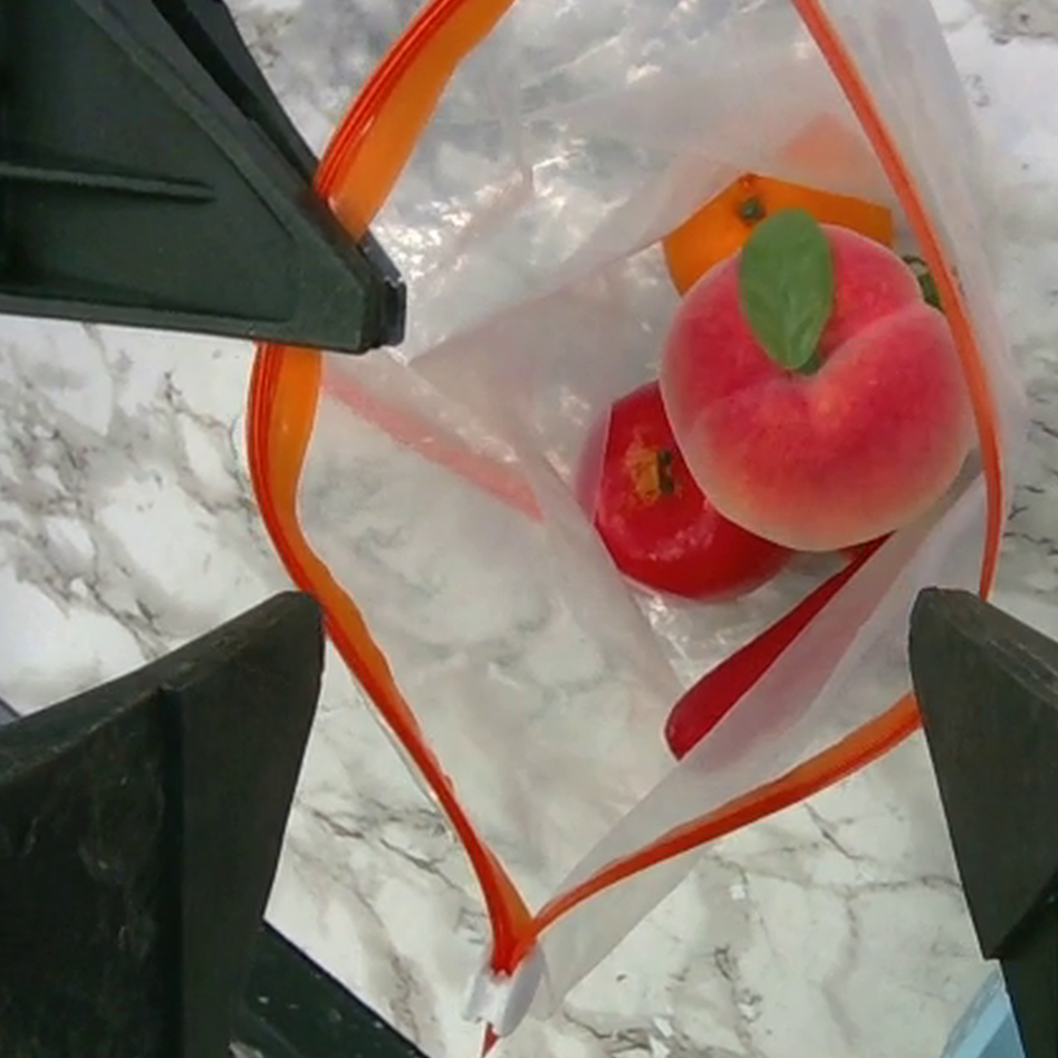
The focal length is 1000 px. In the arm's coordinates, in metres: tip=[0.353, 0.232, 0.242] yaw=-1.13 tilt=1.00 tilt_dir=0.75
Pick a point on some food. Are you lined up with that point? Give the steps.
Food: pixel (816, 402)
Going straight down, the gripper lands at: (900, 561)
Offset right in the picture: about 0.004 m
Offset up in the picture: about 0.042 m
Picture right, in the arm's axes = (cos(yaw), sin(yaw)) = (cos(-1.13), sin(-1.13)) = (0.427, -0.904)
Picture up, in the arm's axes = (-sin(yaw), cos(yaw)) = (0.904, 0.427)
Move = offset right * picture right + offset up * picture up = 0.004 * (0.427, -0.904) + 0.042 * (0.904, 0.427) = (0.040, 0.014) m
Goal = tip + move = (0.353, 0.232) + (0.040, 0.014) = (0.393, 0.246) m
Distance to move = sqrt(0.040^2 + 0.014^2) = 0.042 m
Lined up (within 0.02 m)? 0.042 >= 0.02, so no
